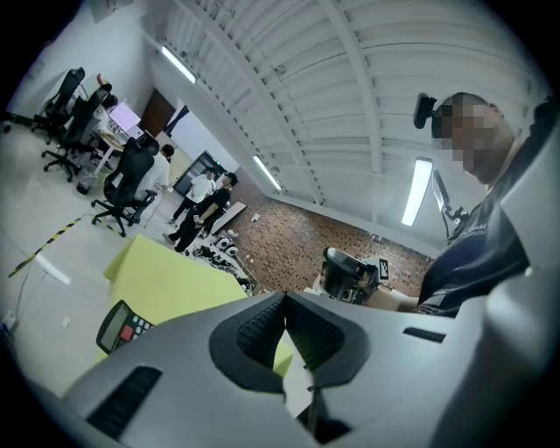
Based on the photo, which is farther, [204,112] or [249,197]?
[249,197]

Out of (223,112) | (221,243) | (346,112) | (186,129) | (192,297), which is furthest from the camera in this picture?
(186,129)

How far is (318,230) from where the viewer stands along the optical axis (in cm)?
305.1

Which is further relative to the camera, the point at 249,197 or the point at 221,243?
the point at 249,197

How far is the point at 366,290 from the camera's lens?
0.877 ft

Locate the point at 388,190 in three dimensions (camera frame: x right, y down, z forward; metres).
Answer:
(1.760, -0.561, 1.824)

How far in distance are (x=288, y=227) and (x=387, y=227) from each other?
2331 millimetres

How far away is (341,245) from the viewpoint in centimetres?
258.8

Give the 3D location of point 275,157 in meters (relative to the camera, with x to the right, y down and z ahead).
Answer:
(-0.204, -1.719, 3.174)

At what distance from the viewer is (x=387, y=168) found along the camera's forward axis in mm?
1559

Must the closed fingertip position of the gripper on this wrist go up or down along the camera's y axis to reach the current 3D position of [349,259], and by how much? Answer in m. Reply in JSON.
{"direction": "down", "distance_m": 0.029}

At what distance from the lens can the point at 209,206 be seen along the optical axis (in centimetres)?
172.8

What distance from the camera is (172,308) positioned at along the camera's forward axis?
0.954ft

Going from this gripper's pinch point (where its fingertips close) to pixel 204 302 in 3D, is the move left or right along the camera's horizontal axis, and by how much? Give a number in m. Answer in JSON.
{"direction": "left", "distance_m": 0.316}

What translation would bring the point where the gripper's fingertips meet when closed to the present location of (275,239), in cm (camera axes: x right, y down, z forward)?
(-22.3, 36.6, 344.5)

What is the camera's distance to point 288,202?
4.06 meters

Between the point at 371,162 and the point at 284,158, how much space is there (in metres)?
1.95

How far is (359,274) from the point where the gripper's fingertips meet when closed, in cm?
24.6

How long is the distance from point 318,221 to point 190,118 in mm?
6615

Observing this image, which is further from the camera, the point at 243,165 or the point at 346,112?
the point at 243,165

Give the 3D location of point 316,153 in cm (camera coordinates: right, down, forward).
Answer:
(62.1, -132.2, 227.1)

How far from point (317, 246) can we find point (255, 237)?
1950 millimetres

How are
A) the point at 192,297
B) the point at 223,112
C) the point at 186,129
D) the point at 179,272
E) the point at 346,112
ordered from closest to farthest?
1. the point at 192,297
2. the point at 179,272
3. the point at 346,112
4. the point at 223,112
5. the point at 186,129

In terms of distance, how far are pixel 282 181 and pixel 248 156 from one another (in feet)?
4.18

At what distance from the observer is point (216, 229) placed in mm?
4622

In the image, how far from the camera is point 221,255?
134.60 inches

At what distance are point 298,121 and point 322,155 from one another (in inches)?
28.87
